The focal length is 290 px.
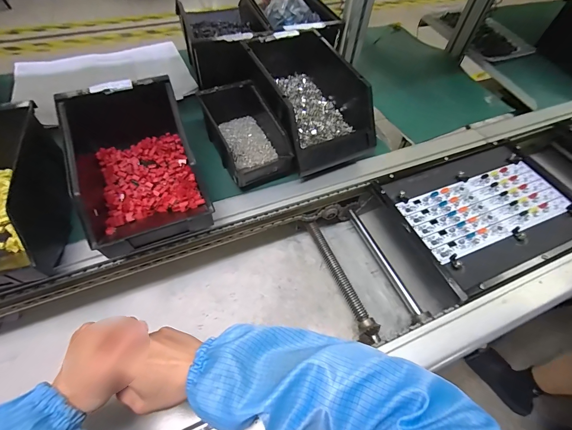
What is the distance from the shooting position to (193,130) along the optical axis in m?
0.551

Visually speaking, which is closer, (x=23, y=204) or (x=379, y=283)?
(x=23, y=204)

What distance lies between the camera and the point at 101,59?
24.81 inches

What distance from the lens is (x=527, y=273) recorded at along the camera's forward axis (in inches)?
16.78

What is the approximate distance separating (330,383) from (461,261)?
0.960 feet

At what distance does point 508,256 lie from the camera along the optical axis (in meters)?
0.442

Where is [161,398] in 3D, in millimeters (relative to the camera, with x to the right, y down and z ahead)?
(-128, 189, 301)

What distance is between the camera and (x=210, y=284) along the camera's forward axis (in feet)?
1.669

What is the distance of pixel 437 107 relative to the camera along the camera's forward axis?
0.680 metres

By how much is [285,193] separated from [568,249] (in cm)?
44.9

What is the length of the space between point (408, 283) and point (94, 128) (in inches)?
26.76

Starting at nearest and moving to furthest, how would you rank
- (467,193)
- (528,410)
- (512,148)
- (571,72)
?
(467,193), (512,148), (571,72), (528,410)

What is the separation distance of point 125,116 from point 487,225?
72.9 cm

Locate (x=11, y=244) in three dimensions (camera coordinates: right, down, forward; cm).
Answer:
(-37.2, 4.1, 39.7)

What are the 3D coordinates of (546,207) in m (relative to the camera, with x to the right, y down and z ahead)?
(0.451, -0.013, 0.508)

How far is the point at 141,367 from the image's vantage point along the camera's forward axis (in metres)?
0.298

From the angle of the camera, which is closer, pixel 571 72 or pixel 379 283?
pixel 379 283

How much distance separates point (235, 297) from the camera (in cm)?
49.9

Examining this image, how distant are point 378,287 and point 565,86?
733 millimetres

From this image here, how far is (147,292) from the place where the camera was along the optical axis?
1.640ft

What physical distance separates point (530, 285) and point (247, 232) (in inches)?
16.65

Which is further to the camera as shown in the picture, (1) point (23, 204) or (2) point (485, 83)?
(2) point (485, 83)

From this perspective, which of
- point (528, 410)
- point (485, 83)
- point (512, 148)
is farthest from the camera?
point (528, 410)
